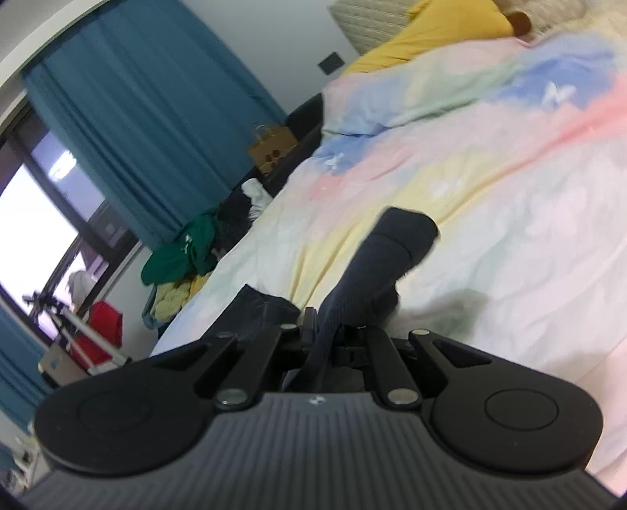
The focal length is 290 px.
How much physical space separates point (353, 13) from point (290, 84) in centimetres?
91.7

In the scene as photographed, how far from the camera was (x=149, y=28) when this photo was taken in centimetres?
134.5

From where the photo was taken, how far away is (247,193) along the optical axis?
4.621 ft

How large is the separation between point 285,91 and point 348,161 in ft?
4.944

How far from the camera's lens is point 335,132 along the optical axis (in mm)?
846

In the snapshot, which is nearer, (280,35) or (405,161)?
(405,161)

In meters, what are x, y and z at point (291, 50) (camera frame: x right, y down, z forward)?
(-0.164, -1.170, 1.445)

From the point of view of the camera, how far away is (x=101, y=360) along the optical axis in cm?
107.2

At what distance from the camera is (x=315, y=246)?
17.87 inches

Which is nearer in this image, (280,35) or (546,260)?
(546,260)

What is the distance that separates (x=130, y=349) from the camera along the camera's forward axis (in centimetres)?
151.9

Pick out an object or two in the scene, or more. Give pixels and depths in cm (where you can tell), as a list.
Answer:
- dark garment (396, 243)
- pastel duvet (490, 157): 30.3 cm

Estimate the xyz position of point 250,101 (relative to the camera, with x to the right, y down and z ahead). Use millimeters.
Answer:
(-480, -1021, 1819)

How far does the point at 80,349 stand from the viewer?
3.098 feet

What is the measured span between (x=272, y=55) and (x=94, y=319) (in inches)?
72.84

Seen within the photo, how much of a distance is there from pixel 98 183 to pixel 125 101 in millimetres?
549

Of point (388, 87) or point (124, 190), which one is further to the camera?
point (124, 190)

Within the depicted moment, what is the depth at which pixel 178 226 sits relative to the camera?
1608 mm
